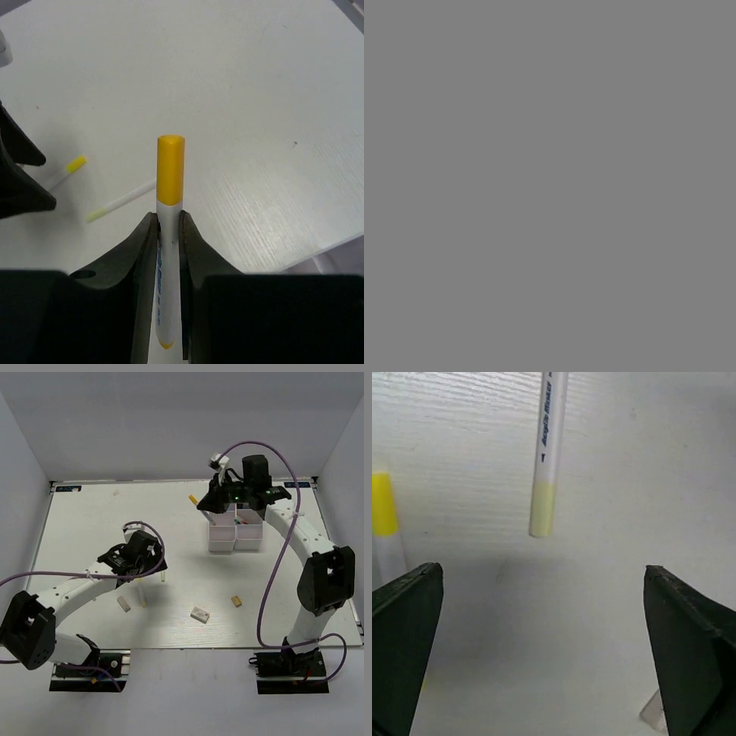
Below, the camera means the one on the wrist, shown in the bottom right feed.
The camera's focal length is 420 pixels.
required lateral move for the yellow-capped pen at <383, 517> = left
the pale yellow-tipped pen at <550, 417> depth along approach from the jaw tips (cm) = 10.9
